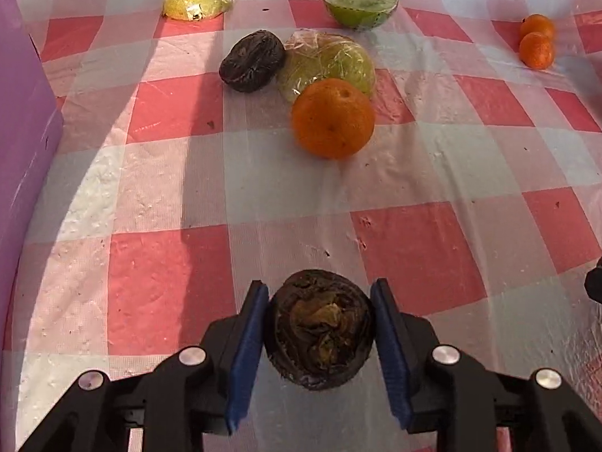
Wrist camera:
**In the real world, how wide is the dark wrinkled passion fruit @ x=319, y=345?
A) 6 centimetres
B) 3 centimetres
C) 10 centimetres**
B

**Which has the lower depth value, the dark wrinkled passion fruit @ x=319, y=345 or the wrapped green fruit @ x=327, y=64?
A) the wrapped green fruit
B) the dark wrinkled passion fruit**
B

